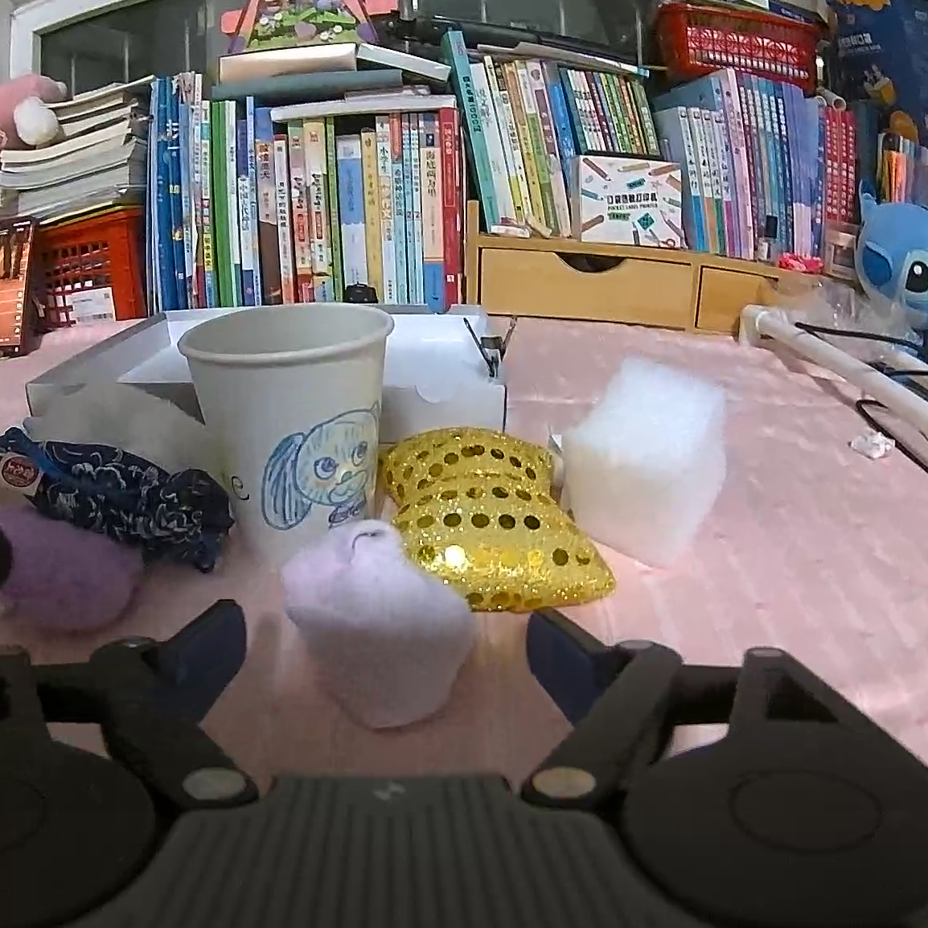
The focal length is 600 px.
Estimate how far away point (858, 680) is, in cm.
15.2
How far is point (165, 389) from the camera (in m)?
0.321
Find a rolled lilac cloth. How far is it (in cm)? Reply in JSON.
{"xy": [383, 630], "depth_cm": 14.6}
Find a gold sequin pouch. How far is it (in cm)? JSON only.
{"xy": [486, 518], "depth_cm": 20.3}
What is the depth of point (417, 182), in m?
0.603
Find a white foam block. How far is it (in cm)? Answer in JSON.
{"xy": [643, 454], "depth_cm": 19.6}
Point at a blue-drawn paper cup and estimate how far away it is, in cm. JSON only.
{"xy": [289, 421], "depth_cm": 19.0}
